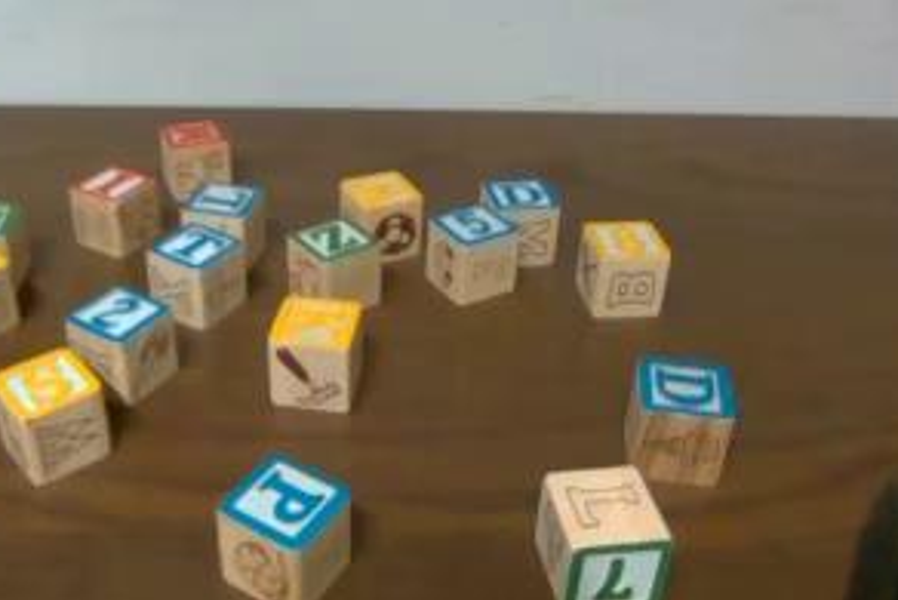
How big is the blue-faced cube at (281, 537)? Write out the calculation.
Real span ≈ 4.2 cm
Edges: (252, 597), (315, 471)
Apparent span = √((315 − 252)² + (597 − 471)²) = 141 px
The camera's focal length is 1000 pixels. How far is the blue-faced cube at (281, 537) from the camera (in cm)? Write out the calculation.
Distance = focal length × real span / apparent span = 1000 × 4.2 / 141 = 29.8 cm
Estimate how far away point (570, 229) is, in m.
0.489
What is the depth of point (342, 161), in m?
0.553
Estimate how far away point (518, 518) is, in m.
0.326
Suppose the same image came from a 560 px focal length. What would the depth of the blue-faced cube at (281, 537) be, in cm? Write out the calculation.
Distance = focal length × real span / apparent span = 560 × 4.2 / 141 = 16.7 cm
